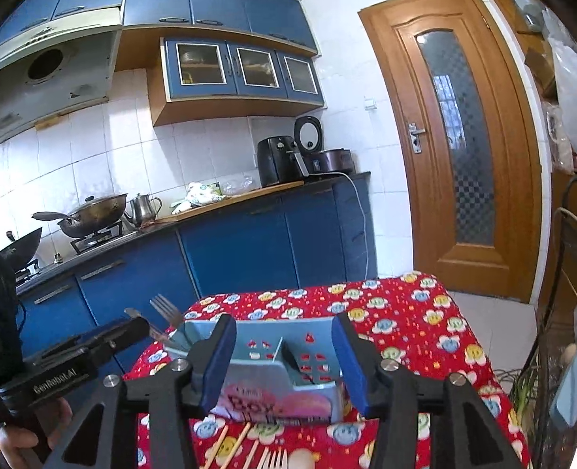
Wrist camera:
- Estimate depth: the metal fork at (x=167, y=311). I need it in meters. Reply in plain English.
- Approximately 0.259 m.
- Given point (x=122, y=330) and point (x=293, y=258), return the one closer to the camera. Reply in plain English.
- The closer one is point (x=122, y=330).
- the depth at point (x=168, y=174) (meters)? Reply in plain English.
- It's about 1.171 m away.
- Could you work out the distance between the metal fork at (x=167, y=311) and point (x=168, y=174) (meters)? Reply in plain English.
- ~1.123 m
